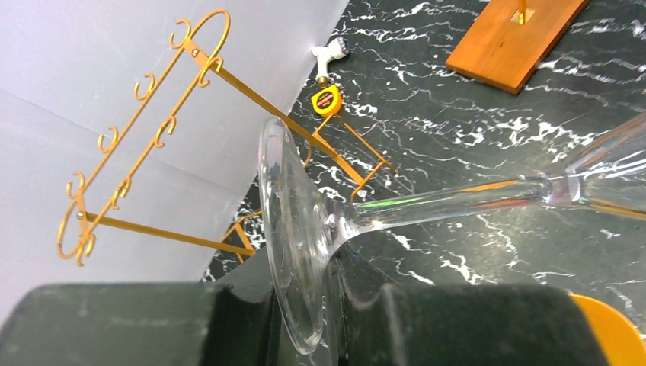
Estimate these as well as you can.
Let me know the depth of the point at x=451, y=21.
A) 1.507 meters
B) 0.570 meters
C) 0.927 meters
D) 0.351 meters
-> B
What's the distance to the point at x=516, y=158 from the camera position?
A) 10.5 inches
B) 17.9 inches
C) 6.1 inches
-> B
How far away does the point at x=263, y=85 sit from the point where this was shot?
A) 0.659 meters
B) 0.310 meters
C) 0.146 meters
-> A
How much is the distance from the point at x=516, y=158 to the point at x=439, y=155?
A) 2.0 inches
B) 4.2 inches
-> B
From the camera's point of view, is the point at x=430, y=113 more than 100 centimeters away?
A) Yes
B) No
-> B
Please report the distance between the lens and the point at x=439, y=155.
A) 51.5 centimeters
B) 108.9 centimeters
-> A
